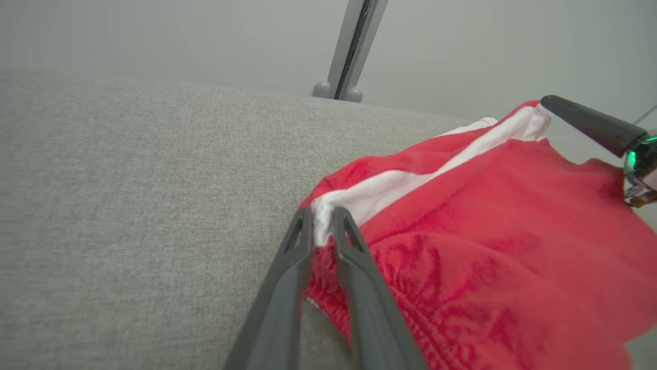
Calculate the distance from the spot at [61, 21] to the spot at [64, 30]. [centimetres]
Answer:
About 1.4 centimetres
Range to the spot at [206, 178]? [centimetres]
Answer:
About 14.2 centimetres
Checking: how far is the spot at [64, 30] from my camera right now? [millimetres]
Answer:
About 387 millimetres
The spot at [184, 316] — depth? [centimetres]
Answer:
About 9.4 centimetres
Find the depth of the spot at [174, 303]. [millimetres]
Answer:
About 96 millimetres
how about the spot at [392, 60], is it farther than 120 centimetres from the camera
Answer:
No
